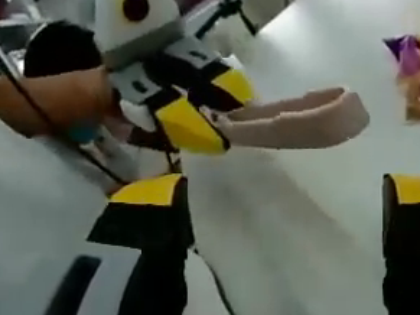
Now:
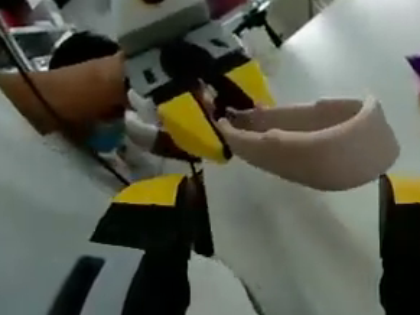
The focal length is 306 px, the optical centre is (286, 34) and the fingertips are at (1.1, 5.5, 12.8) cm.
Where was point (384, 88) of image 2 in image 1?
[361, 70]
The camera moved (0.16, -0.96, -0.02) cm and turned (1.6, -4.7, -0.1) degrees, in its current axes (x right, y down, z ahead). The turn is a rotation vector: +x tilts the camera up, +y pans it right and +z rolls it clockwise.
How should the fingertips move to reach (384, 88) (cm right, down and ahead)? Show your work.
In image 1: (361, 70)
Lens distortion: small
Without the rotation = (361, 70) rotated by (-1.6, 4.7, 0.1) degrees = (388, 80)
Shift in y = 80 − 88 = -8 px, too small to triangulate
Depth ≈ 32.7 cm
Right of the camera ≈ 11.1 cm
Down from the camera ≈ 6.1 cm
Offset = (right, down, depth) − fingertips = (11.1, 6.1, 32.7) − (1.1, 5.5, 12.8) = (10.0, 0.6, 19.9) cm
Between the fingers? no
